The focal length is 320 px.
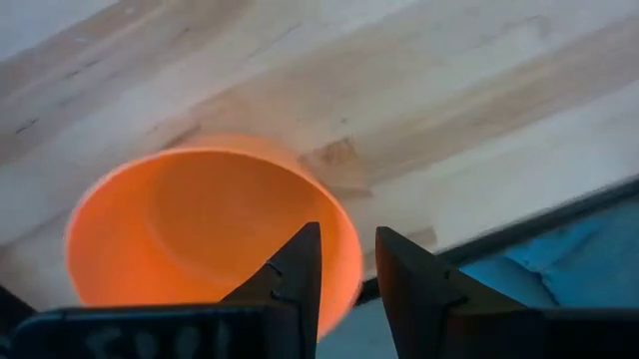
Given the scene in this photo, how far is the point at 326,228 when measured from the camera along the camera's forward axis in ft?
0.611

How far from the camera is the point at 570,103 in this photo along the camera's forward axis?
0.574ft

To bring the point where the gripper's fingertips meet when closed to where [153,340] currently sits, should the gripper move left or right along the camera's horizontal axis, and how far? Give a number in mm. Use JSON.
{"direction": "left", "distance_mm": 29}

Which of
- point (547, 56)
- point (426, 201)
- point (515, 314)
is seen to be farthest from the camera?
point (426, 201)

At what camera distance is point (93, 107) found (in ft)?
0.490

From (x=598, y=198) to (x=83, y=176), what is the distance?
0.310 m

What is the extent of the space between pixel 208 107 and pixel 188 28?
35 millimetres

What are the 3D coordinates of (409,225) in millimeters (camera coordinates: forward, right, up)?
(207, 56, -28)

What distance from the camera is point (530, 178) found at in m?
0.198

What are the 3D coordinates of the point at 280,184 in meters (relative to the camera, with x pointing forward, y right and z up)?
(0.180, -0.023, -0.001)

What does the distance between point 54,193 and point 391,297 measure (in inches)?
7.17

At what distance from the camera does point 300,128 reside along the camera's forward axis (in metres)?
0.166

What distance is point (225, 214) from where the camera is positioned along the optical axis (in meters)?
0.186

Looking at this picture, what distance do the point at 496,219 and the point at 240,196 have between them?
0.165 meters

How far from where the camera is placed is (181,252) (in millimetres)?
193

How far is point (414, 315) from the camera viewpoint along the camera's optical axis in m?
0.073

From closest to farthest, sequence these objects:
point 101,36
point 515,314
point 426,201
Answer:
1. point 515,314
2. point 101,36
3. point 426,201

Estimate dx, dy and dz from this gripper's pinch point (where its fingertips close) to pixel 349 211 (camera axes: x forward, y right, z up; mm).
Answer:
(87, 7, 1)

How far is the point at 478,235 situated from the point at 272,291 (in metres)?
0.194

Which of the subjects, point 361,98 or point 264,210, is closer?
point 361,98

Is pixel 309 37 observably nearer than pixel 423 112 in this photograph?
Yes

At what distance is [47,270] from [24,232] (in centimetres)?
3.0

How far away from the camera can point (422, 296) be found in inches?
2.69

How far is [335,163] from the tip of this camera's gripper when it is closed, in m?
0.075

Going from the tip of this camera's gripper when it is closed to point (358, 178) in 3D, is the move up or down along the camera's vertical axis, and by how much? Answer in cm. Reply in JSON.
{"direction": "up", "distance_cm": 2.2}

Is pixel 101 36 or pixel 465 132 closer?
pixel 101 36

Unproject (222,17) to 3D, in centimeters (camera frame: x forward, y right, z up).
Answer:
(13.7, -4.3, 7.0)
